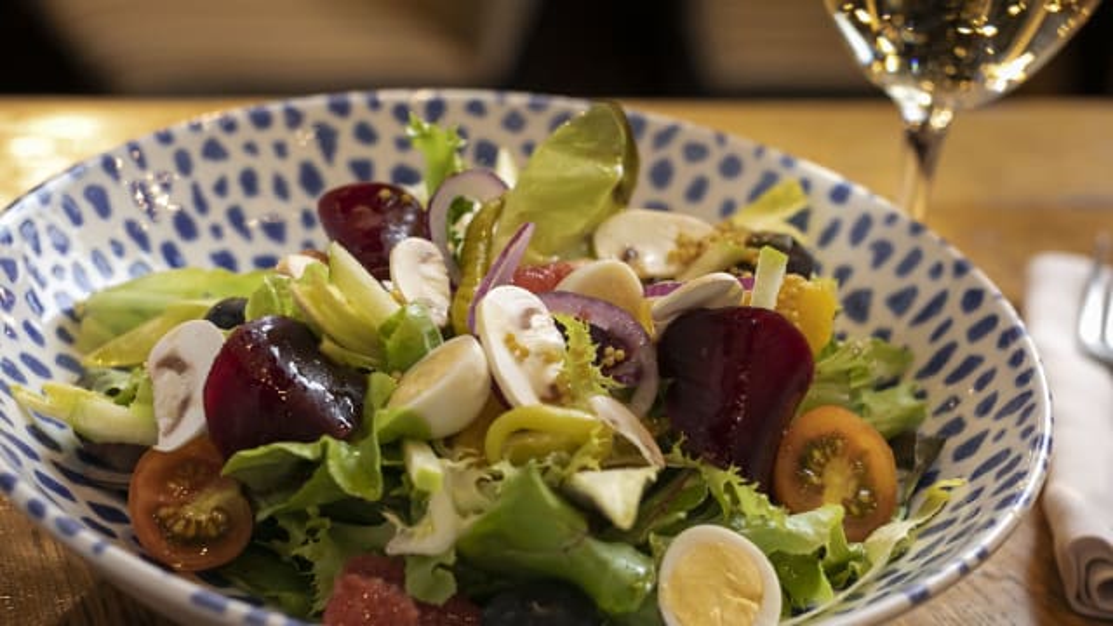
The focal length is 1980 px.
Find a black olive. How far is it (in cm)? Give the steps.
Position in the image: (788, 247)
Edges: (752, 233), (814, 268)
Size in pixels = √((814 - 752)² + (268 - 233)²) = 71 px
True size ≈ 1.9 cm
Depth = focal length × true size / size in pixels = 1980 × 1.9 / 71 = 53.0 cm
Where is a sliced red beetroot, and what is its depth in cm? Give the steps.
Position in the image: (734, 385)
Edges: (726, 308), (746, 477)
Size in pixels = √((746 - 726)² + (477 - 308)²) = 170 px
True size ≈ 3.9 cm
Depth = focal length × true size / size in pixels = 1980 × 3.9 / 170 = 45.4 cm
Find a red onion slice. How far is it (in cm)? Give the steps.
Position in the image: (621, 332)
Edges: (560, 291), (656, 397)
Size in pixels = √((656 - 560)² + (397 - 291)²) = 143 px
True size ≈ 3.3 cm
Depth = focal length × true size / size in pixels = 1980 × 3.3 / 143 = 45.7 cm
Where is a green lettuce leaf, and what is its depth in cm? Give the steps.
Position in the image: (555, 545)
Edges: (486, 512), (649, 590)
Size in pixels = √((649 - 486)² + (590 - 512)²) = 181 px
True size ≈ 3.8 cm
Depth = focal length × true size / size in pixels = 1980 × 3.8 / 181 = 41.6 cm
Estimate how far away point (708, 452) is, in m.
0.45
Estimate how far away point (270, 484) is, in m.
0.43
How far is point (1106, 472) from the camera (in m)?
0.52
